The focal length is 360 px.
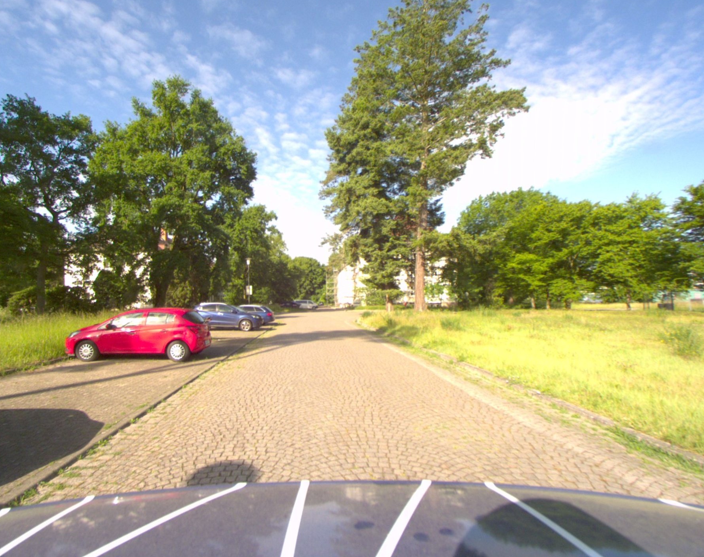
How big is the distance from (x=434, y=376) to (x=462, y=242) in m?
20.1

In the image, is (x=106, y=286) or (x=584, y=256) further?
(x=106, y=286)

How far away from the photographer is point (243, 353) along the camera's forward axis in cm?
1165

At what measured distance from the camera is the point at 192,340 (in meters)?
9.20

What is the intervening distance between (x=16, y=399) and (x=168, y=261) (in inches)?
1282

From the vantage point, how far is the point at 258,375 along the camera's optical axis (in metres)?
7.93

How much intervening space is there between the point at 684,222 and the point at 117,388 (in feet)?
117

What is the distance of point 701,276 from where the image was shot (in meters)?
25.3

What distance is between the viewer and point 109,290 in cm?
4960

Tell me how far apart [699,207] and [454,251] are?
1492cm

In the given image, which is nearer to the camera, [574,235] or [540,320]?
[540,320]

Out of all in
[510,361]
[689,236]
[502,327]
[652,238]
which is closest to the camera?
[510,361]

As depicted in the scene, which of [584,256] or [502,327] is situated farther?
[584,256]

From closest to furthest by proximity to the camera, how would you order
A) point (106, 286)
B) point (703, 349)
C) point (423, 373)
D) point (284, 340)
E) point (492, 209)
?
1. point (423, 373)
2. point (703, 349)
3. point (284, 340)
4. point (106, 286)
5. point (492, 209)

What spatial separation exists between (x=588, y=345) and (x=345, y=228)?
23.0 meters

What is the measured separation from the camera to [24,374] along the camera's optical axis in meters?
7.38

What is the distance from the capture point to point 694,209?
2745cm

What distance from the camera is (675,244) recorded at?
27.9m

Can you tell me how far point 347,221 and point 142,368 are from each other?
83.4ft

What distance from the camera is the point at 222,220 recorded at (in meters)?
44.5

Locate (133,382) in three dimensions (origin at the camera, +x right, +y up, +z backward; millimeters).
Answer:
(-4832, -2284, -7187)

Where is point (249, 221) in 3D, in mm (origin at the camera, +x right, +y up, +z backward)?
(-11859, 6315, -39566)

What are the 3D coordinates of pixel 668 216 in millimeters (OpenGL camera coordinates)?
(24201, 4648, -31995)
